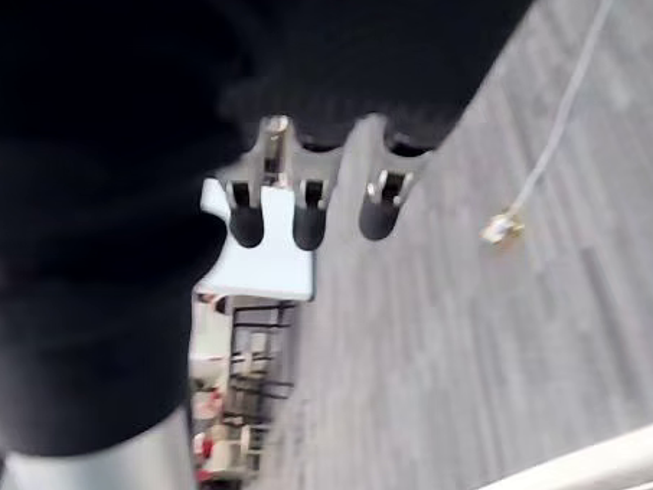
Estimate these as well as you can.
What is the distance between the camera and the spot at pixel column 387, row 62, in metres? Reply in plain English.

Looks like 0.069 metres.

How far away does the spot at pixel column 101, row 382 sit from the point where this was shot, in metres? Reply in plain English.

0.081 metres.

what depth is the spot at pixel column 464, row 448 at
In metres, please. Reply in plain English.

1.267 metres, roughly.

Work out how far the spot at pixel column 607, row 94 is from the camera's viewpoint. In metres, please. Reply in plain English.

It's roughly 0.956 metres from the lens.

Find the distance between the spot at pixel column 35, row 286 and the camera. In metres, please. Reply in plain English.

Looks like 0.058 metres.

What's the distance from my viewpoint to the spot at pixel column 580, row 114, in metres? Reply in plain English.

Depth: 1.021 metres.

